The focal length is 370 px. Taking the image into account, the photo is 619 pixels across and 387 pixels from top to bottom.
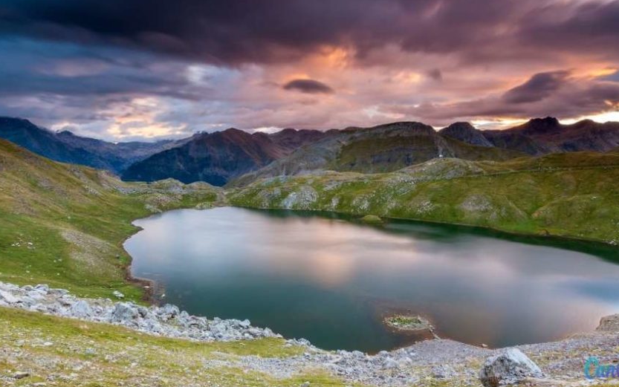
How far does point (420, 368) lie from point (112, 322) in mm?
33684

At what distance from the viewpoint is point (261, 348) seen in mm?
45024

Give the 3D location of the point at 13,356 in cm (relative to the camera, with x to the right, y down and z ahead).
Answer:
(-1711, 945, 2107)

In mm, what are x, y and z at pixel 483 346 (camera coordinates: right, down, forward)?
(25339, 22439, 54131)

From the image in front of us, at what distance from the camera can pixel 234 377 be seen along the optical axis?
92.9 feet

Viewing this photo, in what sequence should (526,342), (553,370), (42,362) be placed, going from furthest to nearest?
(526,342), (553,370), (42,362)

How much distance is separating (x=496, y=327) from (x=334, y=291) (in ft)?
96.4

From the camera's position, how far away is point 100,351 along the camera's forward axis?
2735cm

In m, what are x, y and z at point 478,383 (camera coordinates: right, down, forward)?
(11.26, 12.76, 24.78)

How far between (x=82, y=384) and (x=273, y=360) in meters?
23.4

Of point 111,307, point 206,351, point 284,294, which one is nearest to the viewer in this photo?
point 206,351

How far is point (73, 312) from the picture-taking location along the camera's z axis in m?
40.3

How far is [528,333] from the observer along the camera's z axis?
2311 inches

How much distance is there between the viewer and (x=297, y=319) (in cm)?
6204

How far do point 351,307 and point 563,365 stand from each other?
40186mm

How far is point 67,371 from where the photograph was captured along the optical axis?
20.8 metres

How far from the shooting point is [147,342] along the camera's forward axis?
3609 cm

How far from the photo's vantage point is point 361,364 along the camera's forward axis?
39464 mm

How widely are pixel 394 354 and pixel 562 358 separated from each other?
1994cm

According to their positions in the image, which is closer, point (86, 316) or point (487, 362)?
point (487, 362)

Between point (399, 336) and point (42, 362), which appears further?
point (399, 336)

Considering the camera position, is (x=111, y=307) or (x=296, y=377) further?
(x=111, y=307)

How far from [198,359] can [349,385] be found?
1355 cm
